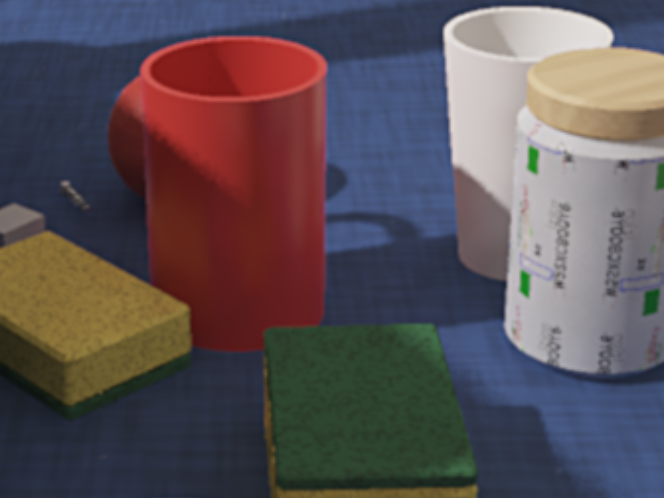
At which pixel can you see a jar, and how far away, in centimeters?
(603, 210), 61.8 centimeters

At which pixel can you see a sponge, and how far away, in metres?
(62, 323), 0.631 metres

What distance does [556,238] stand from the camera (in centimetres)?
63.0

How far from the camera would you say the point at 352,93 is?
0.931 m

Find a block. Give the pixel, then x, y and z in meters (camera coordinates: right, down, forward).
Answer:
[6,228], at (-0.148, -0.009, 0.738)

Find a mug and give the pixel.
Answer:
[236,186]

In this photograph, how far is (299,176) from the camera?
2.125 ft

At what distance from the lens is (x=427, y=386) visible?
57.1 centimetres

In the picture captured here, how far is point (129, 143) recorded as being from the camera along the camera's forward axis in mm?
760
